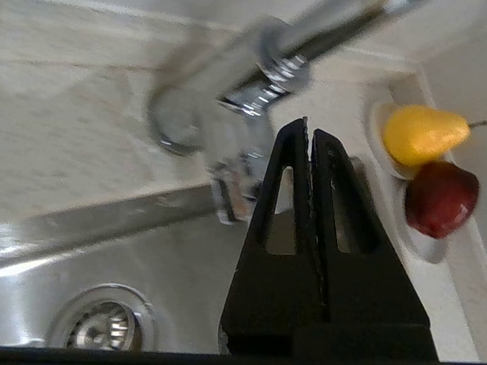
Q1. What is the position of the apple in cm, measured from the camera along the axes x right, y down, z forward?
A1. (19.4, 5.1, 44.0)

Q2. so where's the pear relative to the camera? x, y, z please, in cm, axes x right, y down, z forward.
A2. (18.2, -2.2, 46.1)

